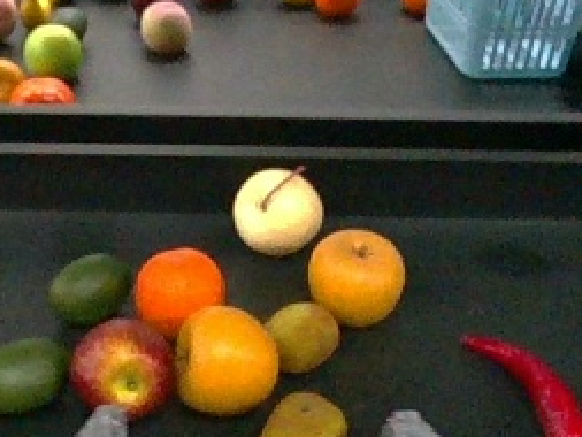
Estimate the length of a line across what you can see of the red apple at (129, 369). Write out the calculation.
Real span ≈ 7.9 cm
Edges: (70, 369), (173, 369)
Span in the image = 173 − 70 = 103 px
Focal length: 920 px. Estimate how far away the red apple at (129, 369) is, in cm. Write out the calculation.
Depth = focal length × real span / span in the image = 920 × 7.9 / 103 = 70.6 cm
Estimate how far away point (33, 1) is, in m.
1.501
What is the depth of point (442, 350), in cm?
79.6
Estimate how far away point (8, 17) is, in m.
1.481
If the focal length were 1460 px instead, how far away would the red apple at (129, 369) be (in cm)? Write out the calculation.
Depth = focal length × real span / span in the image = 1460 × 7.9 / 103 = 112.0 cm
